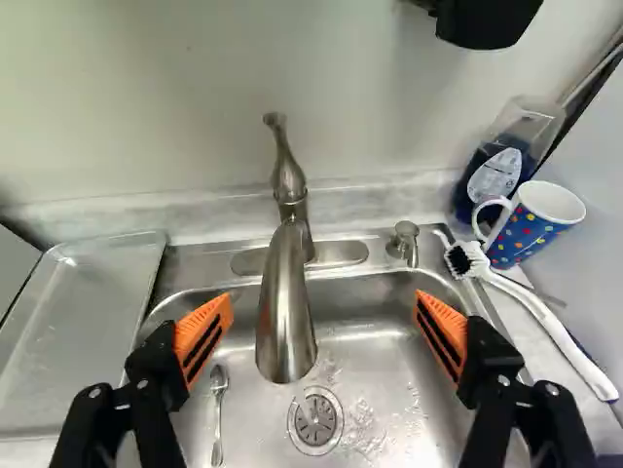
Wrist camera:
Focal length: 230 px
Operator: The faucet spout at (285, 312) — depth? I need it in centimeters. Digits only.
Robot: 18.0
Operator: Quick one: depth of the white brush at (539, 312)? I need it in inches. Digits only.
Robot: 13.9
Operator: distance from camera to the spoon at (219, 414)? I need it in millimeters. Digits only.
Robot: 467
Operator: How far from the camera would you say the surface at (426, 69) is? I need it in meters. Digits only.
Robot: 0.313
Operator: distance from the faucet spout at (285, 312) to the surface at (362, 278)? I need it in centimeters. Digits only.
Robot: 27.6
